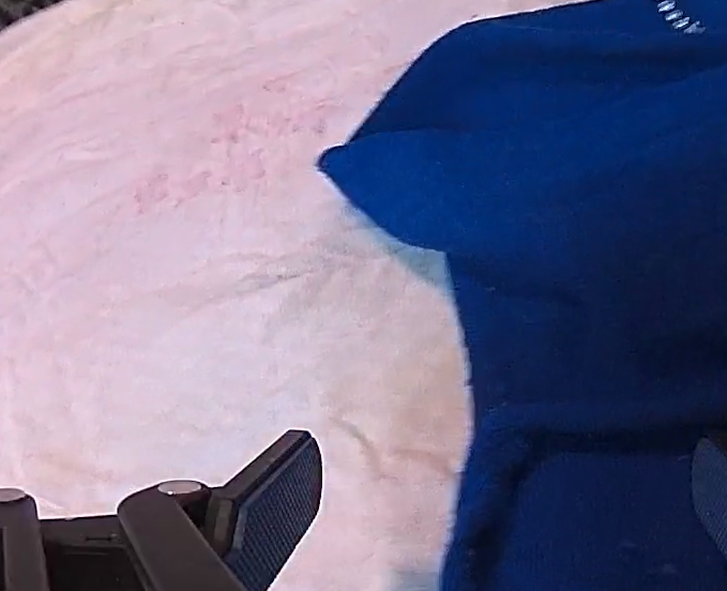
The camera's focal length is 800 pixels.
1. How far is the point at (256, 144) from where the picture was taken? Round it. Answer in a sentence.
It's about 13 inches away.
2. Estimate how far the point at (619, 398) lies from the point at (206, 168) in the physical scene. Round it. Answer in a sentence.
That's roughly 8 inches.
3. Tell me the distance between the camera and the point at (206, 168). Round it. Tell me briefly.
Approximately 13 inches.
4. how far away is the point at (619, 398) from the camera in this shot
Round it. Tell me briefly.
Approximately 7 inches.
